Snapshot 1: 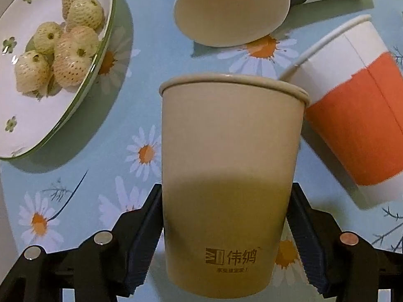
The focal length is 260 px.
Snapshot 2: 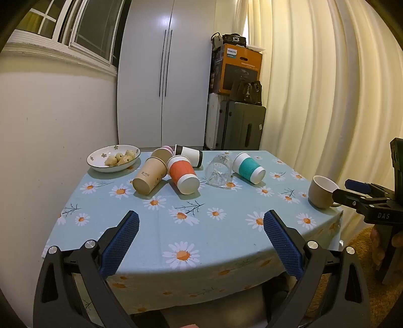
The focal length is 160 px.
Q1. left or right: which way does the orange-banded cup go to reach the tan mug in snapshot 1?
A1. left

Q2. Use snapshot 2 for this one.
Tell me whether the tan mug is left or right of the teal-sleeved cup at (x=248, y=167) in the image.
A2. right

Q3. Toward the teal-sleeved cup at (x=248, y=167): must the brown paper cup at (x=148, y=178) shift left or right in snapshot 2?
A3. right

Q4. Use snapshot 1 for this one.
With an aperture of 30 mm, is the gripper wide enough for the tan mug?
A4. no

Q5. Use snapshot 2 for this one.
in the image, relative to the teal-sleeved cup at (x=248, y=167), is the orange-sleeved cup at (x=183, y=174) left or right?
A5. left

